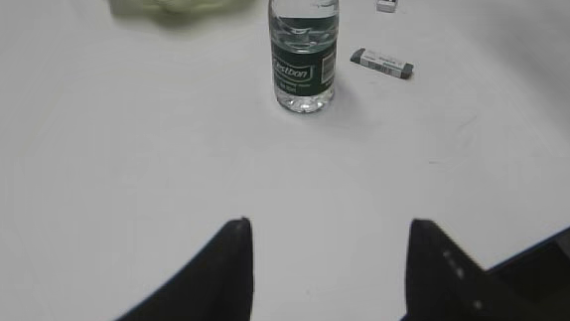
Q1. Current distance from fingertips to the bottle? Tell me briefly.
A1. approx 11in

